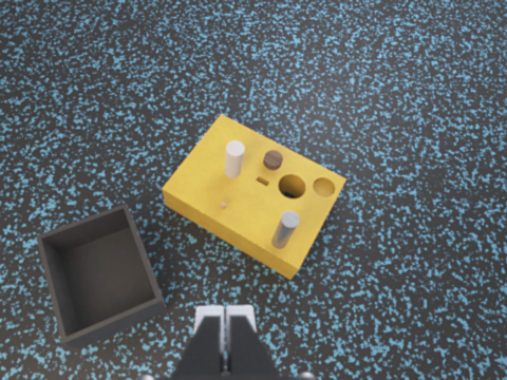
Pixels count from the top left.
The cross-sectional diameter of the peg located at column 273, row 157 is 0.9 inches.
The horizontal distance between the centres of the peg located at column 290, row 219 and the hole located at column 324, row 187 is 3.7 inches.
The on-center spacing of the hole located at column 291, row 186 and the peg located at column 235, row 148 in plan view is 3.0 inches.
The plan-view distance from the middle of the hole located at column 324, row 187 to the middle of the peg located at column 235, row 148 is 4.6 inches.
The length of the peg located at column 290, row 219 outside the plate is 2.6 inches.
